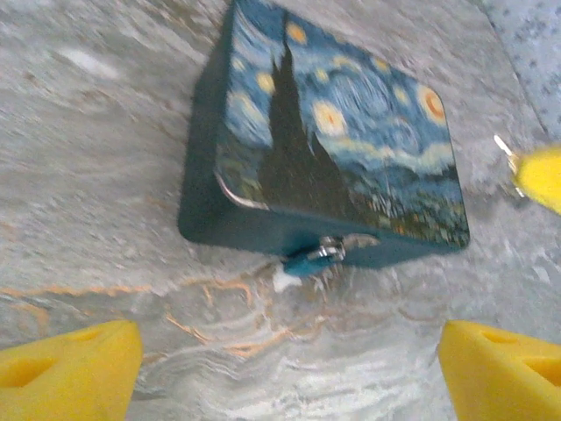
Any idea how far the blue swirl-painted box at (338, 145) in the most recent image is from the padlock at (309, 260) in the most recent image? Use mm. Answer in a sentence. The distance of the blue swirl-painted box at (338, 145) in the most recent image from the padlock at (309, 260) in the most recent image is about 71 millimeters.
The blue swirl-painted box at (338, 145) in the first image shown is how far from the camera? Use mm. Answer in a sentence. Measured from the camera, the blue swirl-painted box at (338, 145) in the first image shown is 184 millimeters away.
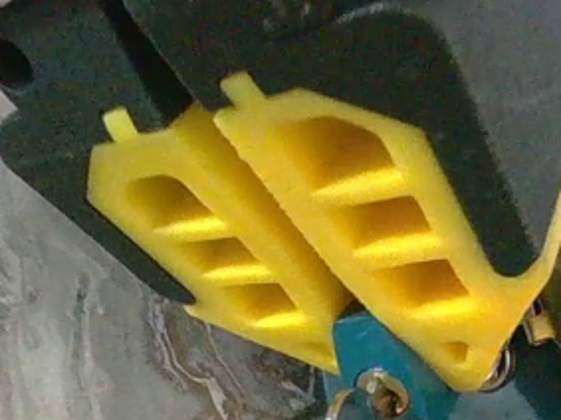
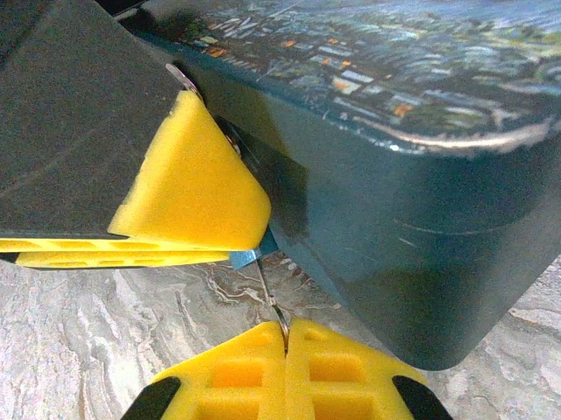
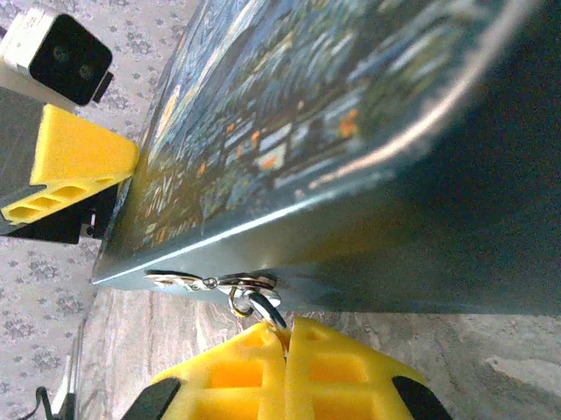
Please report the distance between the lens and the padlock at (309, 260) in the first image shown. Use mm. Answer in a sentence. The camera sees the padlock at (309, 260) in the first image shown at a depth of 209 millimeters.
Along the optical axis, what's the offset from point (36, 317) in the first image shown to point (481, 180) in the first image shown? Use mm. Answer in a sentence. Along the depth axis, point (481, 180) in the first image shown lies beyond point (36, 317) in the first image shown by 256 millimeters.
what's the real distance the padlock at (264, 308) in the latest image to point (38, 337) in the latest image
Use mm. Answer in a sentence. From the padlock at (264, 308) in the latest image to point (38, 337) in the latest image it is 757 millimeters.
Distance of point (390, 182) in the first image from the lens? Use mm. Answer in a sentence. The camera is separated from point (390, 182) in the first image by 197 millimeters.
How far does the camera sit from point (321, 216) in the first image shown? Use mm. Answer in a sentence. The image puts point (321, 216) in the first image shown at a depth of 162 millimeters.
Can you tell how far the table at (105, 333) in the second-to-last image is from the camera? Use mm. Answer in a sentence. The table at (105, 333) in the second-to-last image appears at a camera distance of 163 millimeters.
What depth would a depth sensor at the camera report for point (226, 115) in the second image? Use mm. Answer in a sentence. The range from the camera to point (226, 115) in the second image is 78 millimeters.
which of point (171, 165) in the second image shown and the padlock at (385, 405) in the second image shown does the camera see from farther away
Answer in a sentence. Comparing the padlock at (385, 405) in the second image shown and point (171, 165) in the second image shown, the more distant object is the padlock at (385, 405) in the second image shown.
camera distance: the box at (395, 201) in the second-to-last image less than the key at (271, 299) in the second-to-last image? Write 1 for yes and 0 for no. 1
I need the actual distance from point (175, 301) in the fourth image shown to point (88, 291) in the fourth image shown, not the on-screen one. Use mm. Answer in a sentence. Point (88, 291) in the fourth image shown lies at a distance from point (175, 301) in the fourth image shown of about 512 millimeters.
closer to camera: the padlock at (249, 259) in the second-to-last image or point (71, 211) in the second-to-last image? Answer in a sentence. Between the padlock at (249, 259) in the second-to-last image and point (71, 211) in the second-to-last image, the one more in the foreground is point (71, 211) in the second-to-last image.
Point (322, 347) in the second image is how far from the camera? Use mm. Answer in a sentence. The distance between the camera and point (322, 347) in the second image comes out to 115 millimeters.
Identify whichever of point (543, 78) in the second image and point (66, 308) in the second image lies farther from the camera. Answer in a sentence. Of the two, point (543, 78) in the second image and point (66, 308) in the second image, the farther is point (66, 308) in the second image.
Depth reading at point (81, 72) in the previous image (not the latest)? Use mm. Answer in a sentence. Point (81, 72) in the previous image (not the latest) sits 67 millimeters from the camera.
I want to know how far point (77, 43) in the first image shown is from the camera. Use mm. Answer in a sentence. The depth of point (77, 43) in the first image shown is 206 millimeters.
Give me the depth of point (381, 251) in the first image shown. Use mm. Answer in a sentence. The depth of point (381, 251) in the first image shown is 214 millimeters.
